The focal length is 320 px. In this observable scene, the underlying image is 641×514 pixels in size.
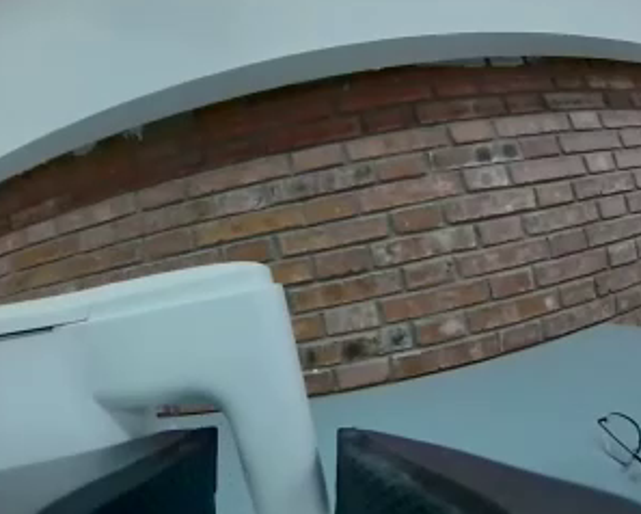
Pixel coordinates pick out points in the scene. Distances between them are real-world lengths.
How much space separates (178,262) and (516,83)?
0.948m

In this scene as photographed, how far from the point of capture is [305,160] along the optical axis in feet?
2.324

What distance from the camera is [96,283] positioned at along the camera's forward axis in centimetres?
67.4

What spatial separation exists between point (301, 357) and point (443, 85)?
71.5 cm

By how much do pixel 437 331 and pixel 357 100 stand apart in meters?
0.545

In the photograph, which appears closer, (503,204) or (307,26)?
(307,26)

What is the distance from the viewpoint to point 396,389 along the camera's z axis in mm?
619

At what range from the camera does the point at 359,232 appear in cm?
69.6

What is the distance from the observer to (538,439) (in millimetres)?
334

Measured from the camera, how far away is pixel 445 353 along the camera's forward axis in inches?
26.56

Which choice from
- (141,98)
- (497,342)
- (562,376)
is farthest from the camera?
(497,342)

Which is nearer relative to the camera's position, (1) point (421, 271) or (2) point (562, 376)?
(2) point (562, 376)

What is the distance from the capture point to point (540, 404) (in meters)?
0.413

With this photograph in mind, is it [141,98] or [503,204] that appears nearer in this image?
[141,98]

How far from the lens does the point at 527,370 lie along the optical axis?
0.544 meters

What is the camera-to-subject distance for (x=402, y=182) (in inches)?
27.92

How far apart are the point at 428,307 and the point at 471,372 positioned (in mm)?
159

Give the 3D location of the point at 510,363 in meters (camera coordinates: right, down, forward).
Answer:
(0.384, 0.209, 0.600)

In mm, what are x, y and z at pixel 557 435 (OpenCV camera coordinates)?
(294, 210, 327)

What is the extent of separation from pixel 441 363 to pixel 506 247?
29.8cm

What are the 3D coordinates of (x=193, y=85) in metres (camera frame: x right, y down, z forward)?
(-0.257, -0.362, 0.605)

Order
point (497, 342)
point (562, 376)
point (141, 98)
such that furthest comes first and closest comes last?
point (497, 342) → point (141, 98) → point (562, 376)

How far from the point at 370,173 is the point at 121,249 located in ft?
1.966
